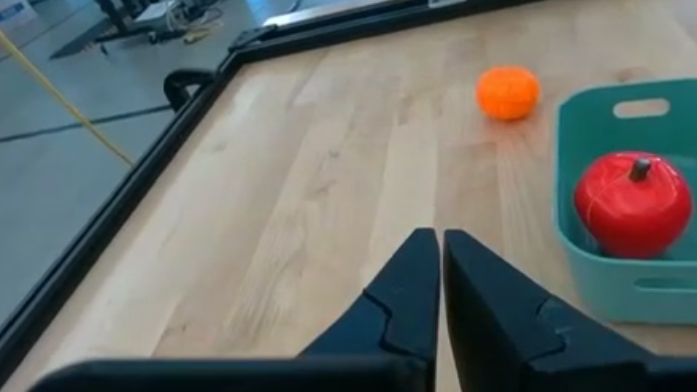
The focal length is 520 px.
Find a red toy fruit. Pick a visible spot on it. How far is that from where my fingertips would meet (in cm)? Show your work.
Where the fingertips would meet: pixel (444, 257), depth ≈ 11.0 cm
Red toy fruit: pixel (634, 196), depth ≈ 25.9 cm
Ahead = object depth − fingertip depth = 25.9 − 11.0 = 14.9 cm
Right of the fingertips ≈ 11.0 cm
Down from the fingertips ≈ -0.5 cm
Straight-line distance = √(ahead² + right² + down²) = √(14.9² + 11.0² + (-0.5)²) = 18.5 cm
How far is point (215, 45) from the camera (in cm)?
320.5
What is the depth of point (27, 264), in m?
1.86
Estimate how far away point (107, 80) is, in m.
3.25
